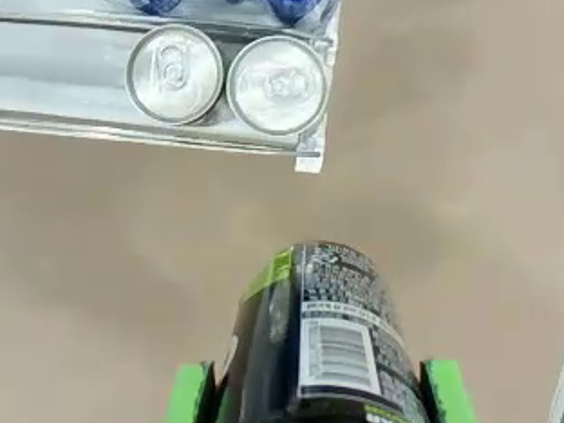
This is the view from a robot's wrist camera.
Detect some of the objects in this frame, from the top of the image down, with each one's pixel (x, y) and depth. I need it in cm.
1. silver soda can: [174, 73]; 32.5 cm
2. silver soda can: [277, 85]; 32.6 cm

